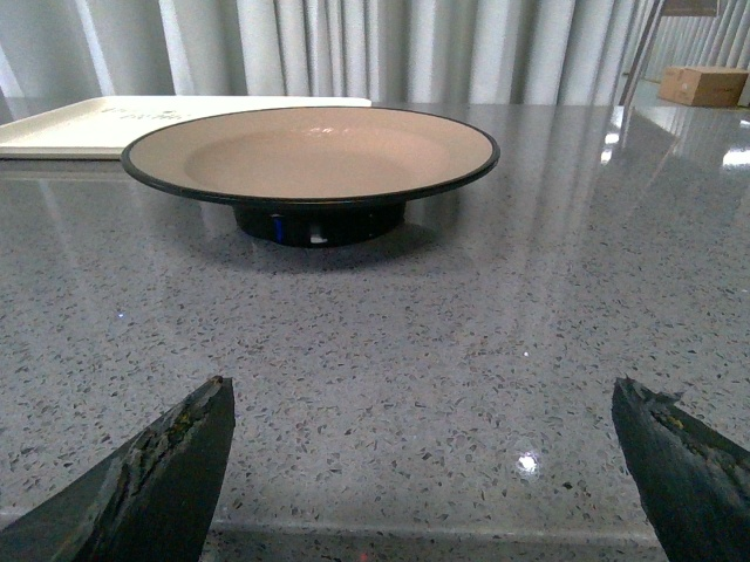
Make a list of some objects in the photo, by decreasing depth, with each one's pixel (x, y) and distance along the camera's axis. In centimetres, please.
- white curtain: [534, 52], 67.2 cm
- cream rectangular tray: [100, 128], 52.8 cm

